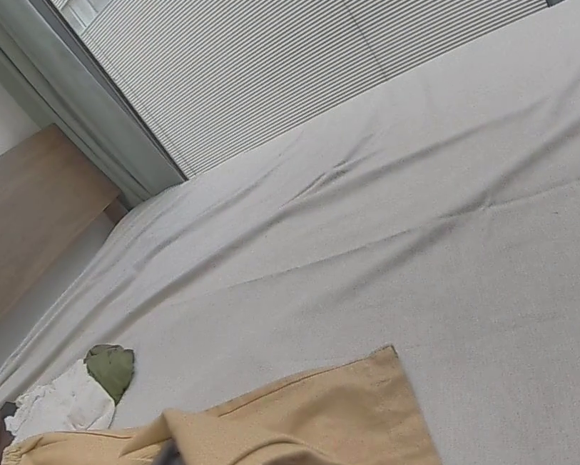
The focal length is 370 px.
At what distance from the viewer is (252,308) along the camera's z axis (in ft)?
1.49

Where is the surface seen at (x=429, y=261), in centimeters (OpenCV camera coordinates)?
(13.8, 2.8, 36.5)

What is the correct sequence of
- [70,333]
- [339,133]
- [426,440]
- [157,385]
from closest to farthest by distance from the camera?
[426,440] → [157,385] → [70,333] → [339,133]

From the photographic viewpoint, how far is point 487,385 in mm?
239

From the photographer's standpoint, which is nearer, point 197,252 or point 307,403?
point 307,403

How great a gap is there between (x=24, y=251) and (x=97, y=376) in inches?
30.03

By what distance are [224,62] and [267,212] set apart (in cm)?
69.8

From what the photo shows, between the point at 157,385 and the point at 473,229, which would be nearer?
the point at 473,229

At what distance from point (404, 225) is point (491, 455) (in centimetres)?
27.0

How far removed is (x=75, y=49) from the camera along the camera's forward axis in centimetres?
108.3

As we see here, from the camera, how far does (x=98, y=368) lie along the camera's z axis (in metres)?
0.45

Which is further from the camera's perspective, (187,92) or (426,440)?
(187,92)

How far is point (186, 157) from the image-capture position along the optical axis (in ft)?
4.33

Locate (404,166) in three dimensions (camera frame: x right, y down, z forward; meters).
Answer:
(0.166, -0.095, 0.536)

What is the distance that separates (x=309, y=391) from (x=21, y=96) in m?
1.46

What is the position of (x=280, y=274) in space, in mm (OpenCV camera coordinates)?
(-11, 54, 482)

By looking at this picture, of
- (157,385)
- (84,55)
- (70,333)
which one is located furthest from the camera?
(84,55)

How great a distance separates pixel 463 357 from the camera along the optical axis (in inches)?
10.50

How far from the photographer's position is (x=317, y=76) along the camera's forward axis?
1.09m

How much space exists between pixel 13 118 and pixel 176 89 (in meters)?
0.64

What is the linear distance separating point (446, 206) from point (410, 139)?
8.53 inches

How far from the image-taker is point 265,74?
3.640 ft

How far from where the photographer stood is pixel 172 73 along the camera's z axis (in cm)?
115.3
